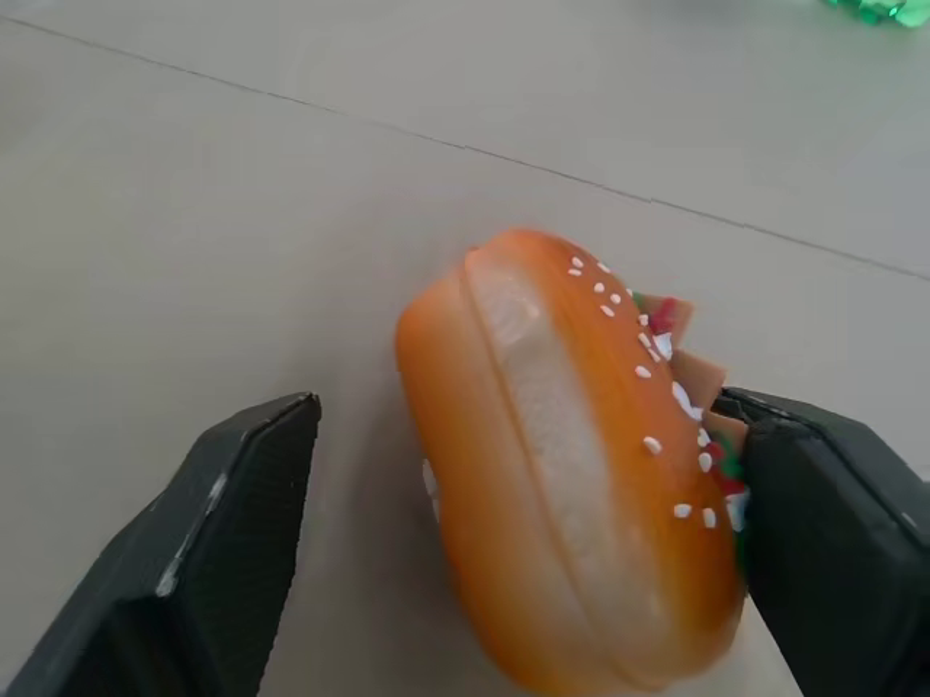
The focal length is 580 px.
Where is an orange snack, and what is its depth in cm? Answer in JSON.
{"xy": [560, 413], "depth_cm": 7.6}
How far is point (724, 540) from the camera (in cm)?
7.5
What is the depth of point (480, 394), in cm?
8.1
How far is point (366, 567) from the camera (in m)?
0.092
